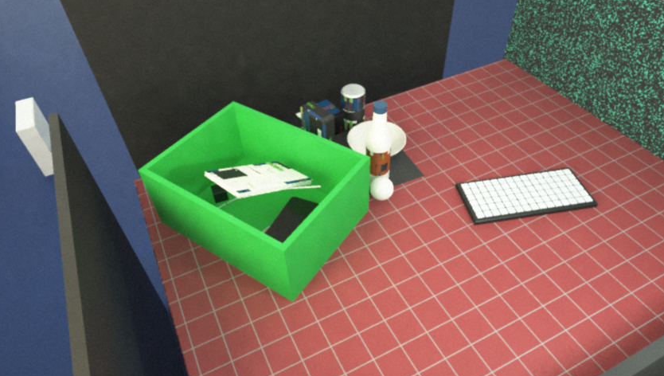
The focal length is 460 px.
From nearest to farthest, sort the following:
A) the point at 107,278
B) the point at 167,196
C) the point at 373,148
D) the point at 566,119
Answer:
the point at 107,278
the point at 167,196
the point at 373,148
the point at 566,119

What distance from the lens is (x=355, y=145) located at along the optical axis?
1270 millimetres

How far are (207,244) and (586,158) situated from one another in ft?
3.23

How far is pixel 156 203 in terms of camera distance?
3.453 ft

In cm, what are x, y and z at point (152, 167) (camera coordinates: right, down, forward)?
(-39.1, -4.4, 100.6)

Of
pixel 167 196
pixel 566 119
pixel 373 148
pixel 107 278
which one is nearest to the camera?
pixel 107 278

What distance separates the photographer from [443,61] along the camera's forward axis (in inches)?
75.91

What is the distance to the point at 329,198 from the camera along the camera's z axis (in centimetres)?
91.3

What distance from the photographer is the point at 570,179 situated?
1.15 metres

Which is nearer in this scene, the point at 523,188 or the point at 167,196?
the point at 167,196

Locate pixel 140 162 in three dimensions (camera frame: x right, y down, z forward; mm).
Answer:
(-655, -86, 1580)

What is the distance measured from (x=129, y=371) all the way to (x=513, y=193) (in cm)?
90.5

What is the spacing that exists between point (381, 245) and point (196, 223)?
40.9 centimetres

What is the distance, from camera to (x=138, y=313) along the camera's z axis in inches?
43.20

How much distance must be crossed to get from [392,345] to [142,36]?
42.50 inches

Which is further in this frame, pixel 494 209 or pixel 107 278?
pixel 494 209

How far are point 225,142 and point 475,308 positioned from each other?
0.71 meters

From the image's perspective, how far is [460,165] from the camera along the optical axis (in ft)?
4.00

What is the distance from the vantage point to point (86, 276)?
766 mm

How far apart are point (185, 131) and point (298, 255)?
0.89 metres

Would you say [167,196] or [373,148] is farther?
[373,148]

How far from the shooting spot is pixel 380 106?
3.353 ft

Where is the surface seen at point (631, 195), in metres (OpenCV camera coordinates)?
(0.725, 0.018, 1.121)
